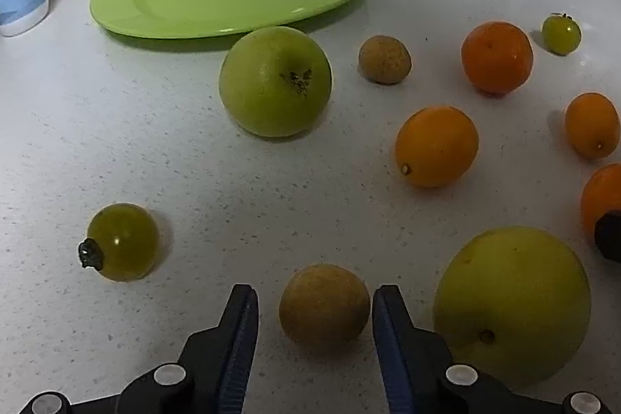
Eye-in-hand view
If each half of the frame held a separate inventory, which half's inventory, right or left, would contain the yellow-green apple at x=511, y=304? Right
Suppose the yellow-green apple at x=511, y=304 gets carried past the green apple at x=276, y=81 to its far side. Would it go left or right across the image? Left
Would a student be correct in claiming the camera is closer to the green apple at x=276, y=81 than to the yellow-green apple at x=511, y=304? No
